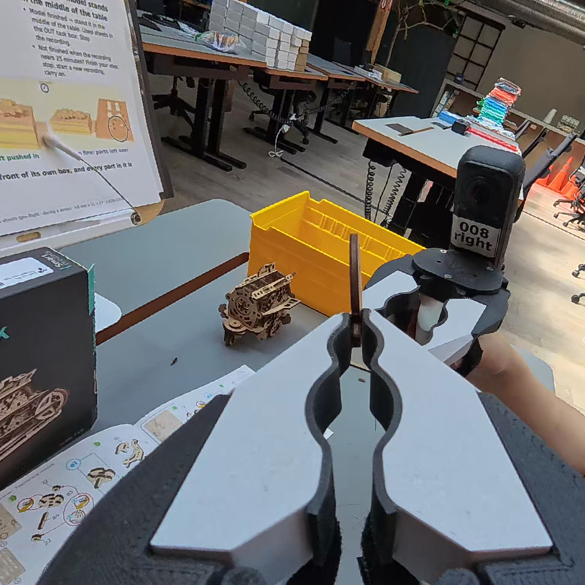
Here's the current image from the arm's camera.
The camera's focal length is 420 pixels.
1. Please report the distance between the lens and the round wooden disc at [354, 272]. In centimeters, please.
I'd say 14.0 centimeters.
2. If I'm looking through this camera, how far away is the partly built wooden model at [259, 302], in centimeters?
Close to 53.1 centimeters.
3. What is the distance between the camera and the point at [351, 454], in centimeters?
About 44.1 centimeters from the camera.
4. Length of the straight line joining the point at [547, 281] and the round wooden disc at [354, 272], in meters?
Approximately 4.092 meters.
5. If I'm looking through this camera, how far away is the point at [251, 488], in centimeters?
Maybe 7.2 centimeters.
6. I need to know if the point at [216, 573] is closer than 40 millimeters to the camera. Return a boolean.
False
